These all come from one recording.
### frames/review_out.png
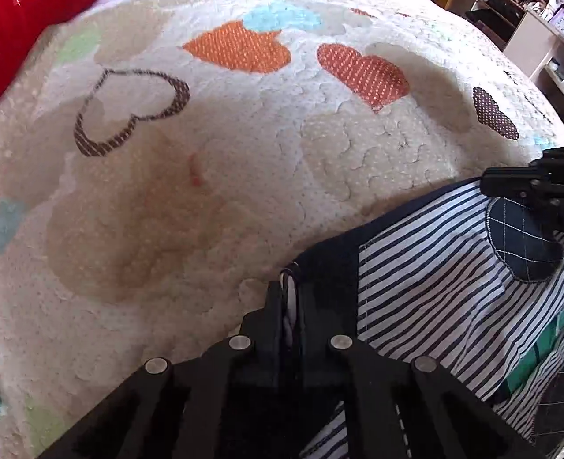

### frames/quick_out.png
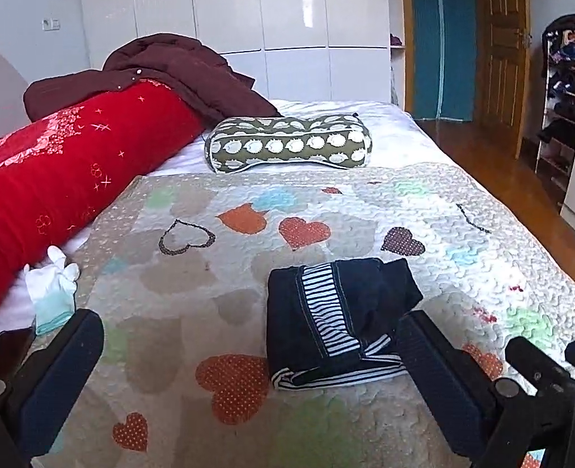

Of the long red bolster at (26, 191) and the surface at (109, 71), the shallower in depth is the long red bolster at (26, 191).
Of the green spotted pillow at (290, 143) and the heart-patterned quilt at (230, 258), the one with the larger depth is the green spotted pillow.
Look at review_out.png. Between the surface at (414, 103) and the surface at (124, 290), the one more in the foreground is the surface at (124, 290).
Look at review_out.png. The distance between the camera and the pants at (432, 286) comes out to 5.3 in.
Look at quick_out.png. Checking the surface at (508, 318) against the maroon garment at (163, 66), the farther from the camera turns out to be the maroon garment at (163, 66).
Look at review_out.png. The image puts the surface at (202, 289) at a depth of 5.0 in.
